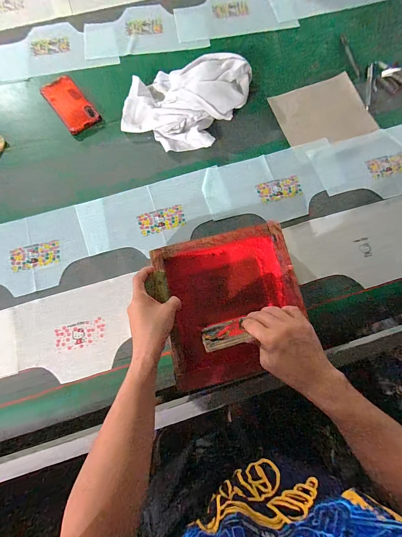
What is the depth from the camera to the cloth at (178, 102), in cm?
62.8
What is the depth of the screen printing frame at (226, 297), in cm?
50.8
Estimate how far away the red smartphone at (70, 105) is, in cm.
64.8
